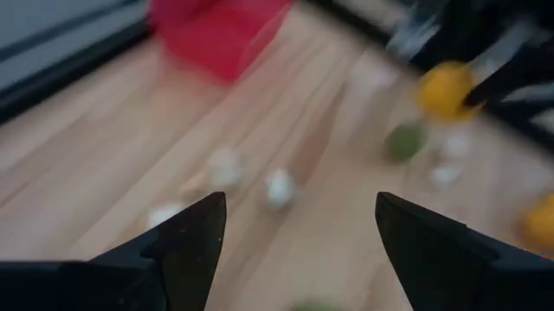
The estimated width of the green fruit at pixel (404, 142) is 5.9 cm.
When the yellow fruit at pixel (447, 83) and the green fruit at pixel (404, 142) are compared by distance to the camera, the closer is the yellow fruit.
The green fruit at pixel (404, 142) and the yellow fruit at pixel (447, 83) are 11.2 cm apart.
